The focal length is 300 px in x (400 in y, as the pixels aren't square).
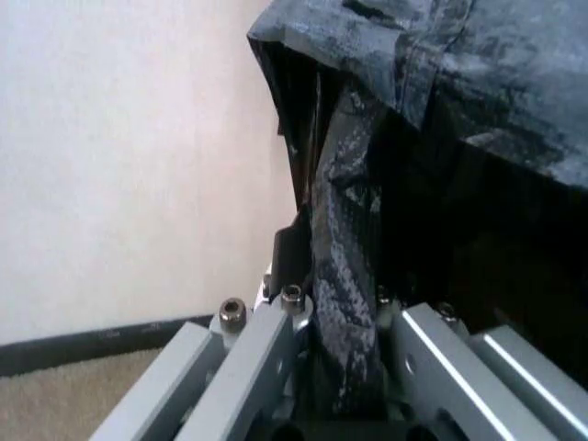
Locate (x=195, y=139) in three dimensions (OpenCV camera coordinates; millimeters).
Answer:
(-117, -73, 350)

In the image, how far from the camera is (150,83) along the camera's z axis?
306 mm

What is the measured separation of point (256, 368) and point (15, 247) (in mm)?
458

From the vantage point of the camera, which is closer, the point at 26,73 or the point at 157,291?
the point at 26,73

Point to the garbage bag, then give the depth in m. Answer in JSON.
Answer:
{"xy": [344, 277], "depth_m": 0.085}

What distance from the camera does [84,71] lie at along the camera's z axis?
286 mm

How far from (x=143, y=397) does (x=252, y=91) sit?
0.305 meters

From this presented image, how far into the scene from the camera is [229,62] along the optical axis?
12.29 inches

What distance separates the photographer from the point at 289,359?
0.084 m

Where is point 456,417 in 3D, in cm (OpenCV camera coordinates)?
(3.5, 3.2, 6.4)

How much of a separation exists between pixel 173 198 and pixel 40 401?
34.0 centimetres

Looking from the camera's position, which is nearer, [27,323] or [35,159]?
[35,159]

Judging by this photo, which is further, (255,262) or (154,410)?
(255,262)

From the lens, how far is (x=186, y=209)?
39.9 cm

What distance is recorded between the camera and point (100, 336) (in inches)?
19.01

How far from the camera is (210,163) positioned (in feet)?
1.223

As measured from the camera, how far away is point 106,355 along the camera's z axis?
503mm

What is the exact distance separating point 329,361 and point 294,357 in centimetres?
1.1
